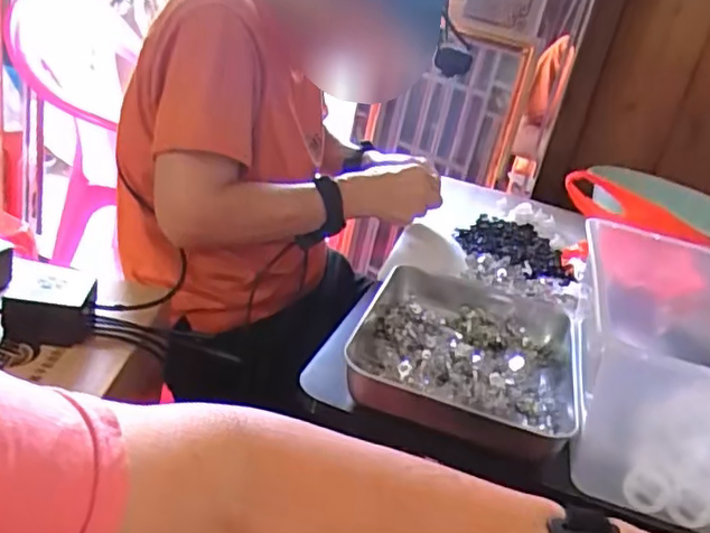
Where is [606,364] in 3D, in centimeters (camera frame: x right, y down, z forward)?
(25.6, 10.0, 69.1)

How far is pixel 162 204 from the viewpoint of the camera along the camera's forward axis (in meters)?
0.816

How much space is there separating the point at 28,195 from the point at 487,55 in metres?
1.372

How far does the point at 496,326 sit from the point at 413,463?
1.267 ft

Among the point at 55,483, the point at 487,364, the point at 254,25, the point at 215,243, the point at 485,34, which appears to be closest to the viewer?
the point at 55,483

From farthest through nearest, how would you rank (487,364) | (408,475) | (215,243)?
(215,243), (487,364), (408,475)

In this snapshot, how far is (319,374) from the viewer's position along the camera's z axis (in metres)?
0.625

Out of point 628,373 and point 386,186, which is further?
point 386,186

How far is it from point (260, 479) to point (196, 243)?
0.564 m

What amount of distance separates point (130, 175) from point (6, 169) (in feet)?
4.032

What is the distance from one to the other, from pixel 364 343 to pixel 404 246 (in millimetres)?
305

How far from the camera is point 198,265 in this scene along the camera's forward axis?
87.6 cm

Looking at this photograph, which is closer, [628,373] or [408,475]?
[408,475]

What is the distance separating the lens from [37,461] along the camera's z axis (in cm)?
24.8

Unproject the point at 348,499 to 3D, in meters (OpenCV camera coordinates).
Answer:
(-0.003, 0.117, 0.339)

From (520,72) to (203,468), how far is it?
46.96 inches

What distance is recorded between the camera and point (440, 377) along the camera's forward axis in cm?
64.1

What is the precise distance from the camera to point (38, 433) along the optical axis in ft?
0.836

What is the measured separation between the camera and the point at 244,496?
0.325 meters

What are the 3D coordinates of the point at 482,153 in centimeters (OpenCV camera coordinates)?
(28.2, -25.0, 150.4)

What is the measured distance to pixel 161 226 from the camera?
33.10 inches

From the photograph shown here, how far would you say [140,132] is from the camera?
82.8 cm
